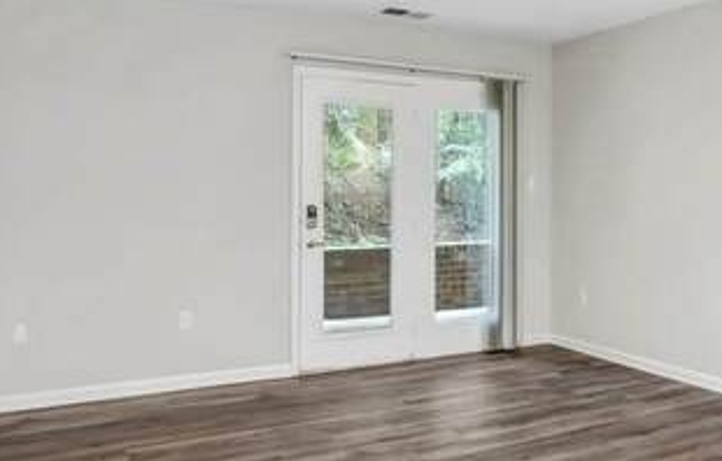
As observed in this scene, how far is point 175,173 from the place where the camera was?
4.42 meters

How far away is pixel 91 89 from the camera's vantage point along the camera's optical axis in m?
4.20

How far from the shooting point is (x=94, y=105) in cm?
421

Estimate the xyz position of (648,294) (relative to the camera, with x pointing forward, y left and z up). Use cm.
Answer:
(483, -197, -43)

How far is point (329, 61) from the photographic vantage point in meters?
4.80

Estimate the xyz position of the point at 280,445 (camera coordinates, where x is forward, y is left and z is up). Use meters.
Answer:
(3.51, 0.39, -1.04)

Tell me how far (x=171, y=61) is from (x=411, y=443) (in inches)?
105

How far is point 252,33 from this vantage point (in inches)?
181

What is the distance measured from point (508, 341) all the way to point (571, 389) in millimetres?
1169

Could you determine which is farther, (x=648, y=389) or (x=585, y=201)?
(x=585, y=201)

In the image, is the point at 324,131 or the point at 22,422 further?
the point at 324,131

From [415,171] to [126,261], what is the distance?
6.84 feet

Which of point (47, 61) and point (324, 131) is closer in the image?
point (47, 61)

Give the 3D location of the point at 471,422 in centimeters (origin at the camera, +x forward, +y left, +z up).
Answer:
(383, -59, -102)

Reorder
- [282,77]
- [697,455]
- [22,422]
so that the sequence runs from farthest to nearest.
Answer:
[282,77] → [22,422] → [697,455]

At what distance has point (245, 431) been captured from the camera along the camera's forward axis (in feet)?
12.2

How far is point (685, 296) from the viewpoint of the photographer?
455 centimetres

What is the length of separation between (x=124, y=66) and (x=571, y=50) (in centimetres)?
331

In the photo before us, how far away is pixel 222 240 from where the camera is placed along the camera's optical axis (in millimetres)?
4563

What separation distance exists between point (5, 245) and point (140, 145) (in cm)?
94

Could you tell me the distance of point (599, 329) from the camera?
17.3ft

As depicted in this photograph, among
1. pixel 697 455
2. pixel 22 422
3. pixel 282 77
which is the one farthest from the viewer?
pixel 282 77

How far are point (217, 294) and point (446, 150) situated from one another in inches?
78.6
